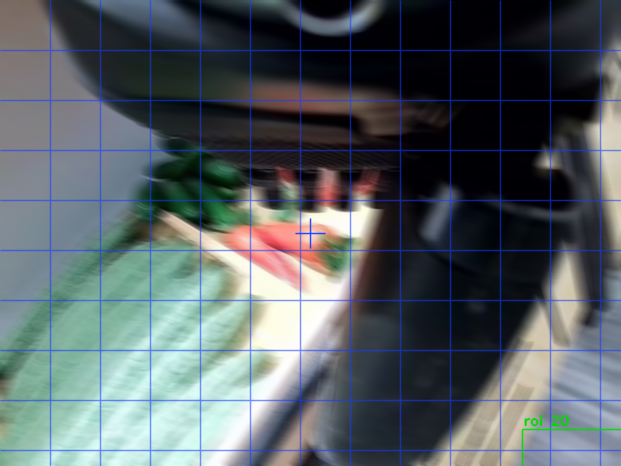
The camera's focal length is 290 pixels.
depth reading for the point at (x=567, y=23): 38 millimeters
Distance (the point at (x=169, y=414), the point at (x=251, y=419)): 77 millimeters
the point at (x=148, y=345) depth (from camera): 272 millimeters
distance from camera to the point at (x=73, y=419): 262 millimeters
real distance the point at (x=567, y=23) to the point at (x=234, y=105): 50 millimeters
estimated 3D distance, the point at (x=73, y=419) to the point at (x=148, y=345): 90 millimeters
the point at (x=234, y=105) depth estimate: 52 millimeters
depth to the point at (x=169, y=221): 442 millimeters
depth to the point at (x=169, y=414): 212 millimeters
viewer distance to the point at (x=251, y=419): 178 millimeters
